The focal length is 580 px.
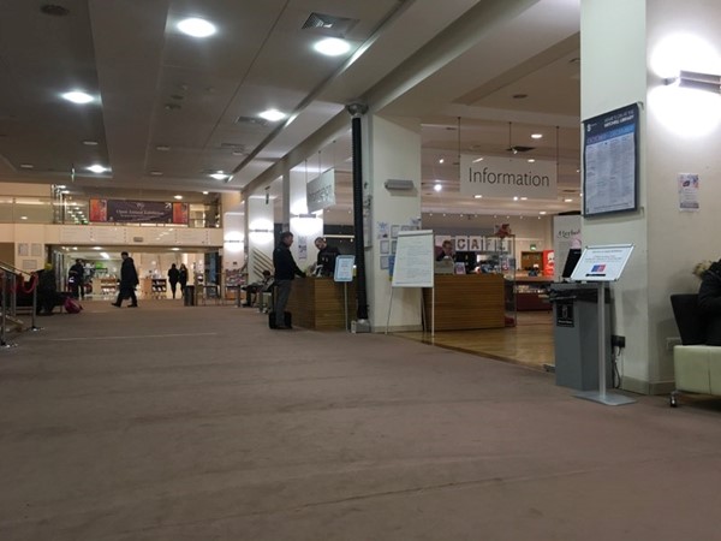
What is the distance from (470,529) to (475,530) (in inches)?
0.7

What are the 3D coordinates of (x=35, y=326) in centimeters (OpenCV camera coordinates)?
(-518, 89, 930)

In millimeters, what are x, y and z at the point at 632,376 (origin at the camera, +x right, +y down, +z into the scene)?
(1952, 763, 4191)

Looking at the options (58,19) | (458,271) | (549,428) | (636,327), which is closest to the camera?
(549,428)

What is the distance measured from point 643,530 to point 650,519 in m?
0.11

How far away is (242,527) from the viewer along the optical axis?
6.56 ft

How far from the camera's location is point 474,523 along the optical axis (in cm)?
202

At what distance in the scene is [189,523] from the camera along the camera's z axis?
2033 mm

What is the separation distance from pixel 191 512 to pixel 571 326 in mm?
3073

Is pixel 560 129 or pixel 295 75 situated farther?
pixel 560 129

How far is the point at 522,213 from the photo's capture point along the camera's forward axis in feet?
82.3

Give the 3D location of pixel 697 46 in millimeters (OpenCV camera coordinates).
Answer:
(2463, -1638, 4270)

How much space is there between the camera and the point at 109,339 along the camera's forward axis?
762cm

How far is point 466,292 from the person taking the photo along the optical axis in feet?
28.4

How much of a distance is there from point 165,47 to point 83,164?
330 inches

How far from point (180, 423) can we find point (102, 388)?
1345 millimetres

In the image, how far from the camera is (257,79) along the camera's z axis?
7.98 m

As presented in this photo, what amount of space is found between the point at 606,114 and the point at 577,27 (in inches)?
64.6

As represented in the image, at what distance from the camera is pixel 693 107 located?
4230 millimetres

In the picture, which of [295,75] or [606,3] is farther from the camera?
[295,75]

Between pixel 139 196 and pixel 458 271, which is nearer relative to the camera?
pixel 458 271

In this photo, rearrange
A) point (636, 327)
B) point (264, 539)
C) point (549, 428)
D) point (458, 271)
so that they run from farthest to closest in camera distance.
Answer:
point (458, 271) → point (636, 327) → point (549, 428) → point (264, 539)

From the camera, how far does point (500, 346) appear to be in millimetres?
6633
